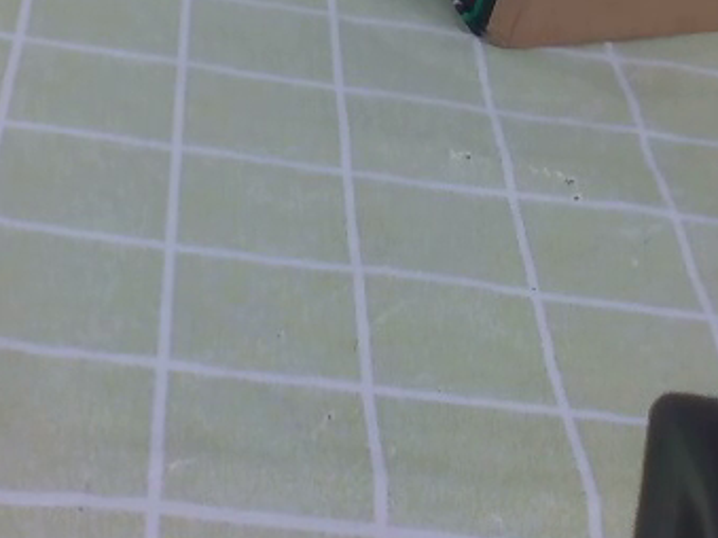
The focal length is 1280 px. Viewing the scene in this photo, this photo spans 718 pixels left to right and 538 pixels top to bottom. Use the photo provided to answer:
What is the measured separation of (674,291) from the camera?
350 millimetres

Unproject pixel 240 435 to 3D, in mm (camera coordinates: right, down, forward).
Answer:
(-26, 36, 278)

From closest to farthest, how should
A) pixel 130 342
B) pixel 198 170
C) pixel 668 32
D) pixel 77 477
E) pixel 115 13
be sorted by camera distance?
pixel 77 477
pixel 130 342
pixel 198 170
pixel 115 13
pixel 668 32

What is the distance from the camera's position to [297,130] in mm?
362

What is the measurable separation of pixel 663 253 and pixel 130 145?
14.9cm

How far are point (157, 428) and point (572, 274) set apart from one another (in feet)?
0.415

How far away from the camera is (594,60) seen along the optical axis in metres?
0.425

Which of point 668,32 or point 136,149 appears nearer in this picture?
point 136,149

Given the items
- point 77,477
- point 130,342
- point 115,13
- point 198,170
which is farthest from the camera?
point 115,13

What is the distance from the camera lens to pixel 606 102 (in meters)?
0.409

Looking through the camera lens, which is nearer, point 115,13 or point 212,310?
point 212,310

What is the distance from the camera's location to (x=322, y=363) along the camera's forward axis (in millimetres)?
299

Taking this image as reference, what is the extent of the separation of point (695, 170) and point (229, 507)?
0.197 m

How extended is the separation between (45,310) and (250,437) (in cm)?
5.7

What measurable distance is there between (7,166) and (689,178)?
198 millimetres

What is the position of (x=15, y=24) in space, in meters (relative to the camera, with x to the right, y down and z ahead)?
(-0.099, -0.071, 0.366)

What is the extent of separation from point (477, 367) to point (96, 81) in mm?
135

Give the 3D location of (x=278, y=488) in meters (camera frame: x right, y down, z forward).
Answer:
(-0.017, 0.046, 0.270)

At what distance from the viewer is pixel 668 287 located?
351 millimetres

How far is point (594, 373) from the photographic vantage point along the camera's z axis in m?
0.320

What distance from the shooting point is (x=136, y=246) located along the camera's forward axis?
0.312m

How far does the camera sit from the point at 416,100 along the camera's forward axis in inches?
15.19

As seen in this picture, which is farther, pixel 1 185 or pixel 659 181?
pixel 659 181
